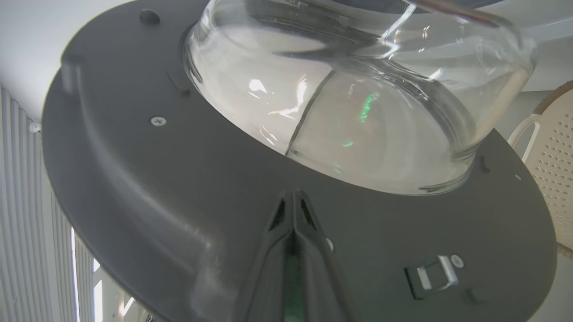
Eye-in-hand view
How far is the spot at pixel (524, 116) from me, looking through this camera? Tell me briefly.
Somewhere near 47.0 cm.
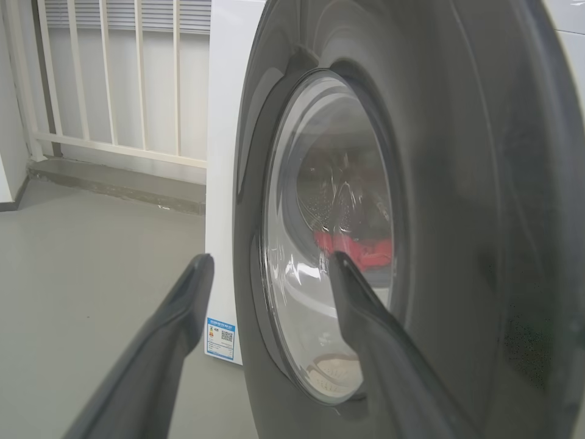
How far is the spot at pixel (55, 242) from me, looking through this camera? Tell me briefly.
Somewhere near 103.7 cm.
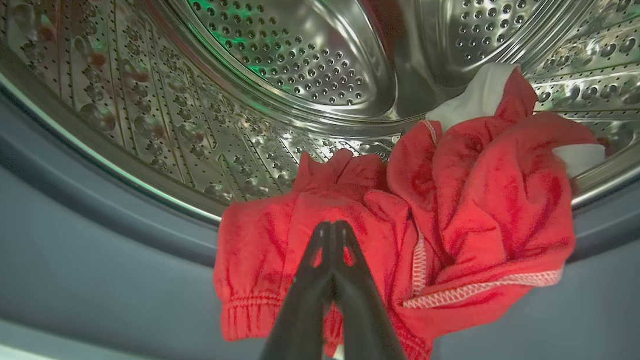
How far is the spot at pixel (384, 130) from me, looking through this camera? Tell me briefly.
Somewhere near 38.5 cm.
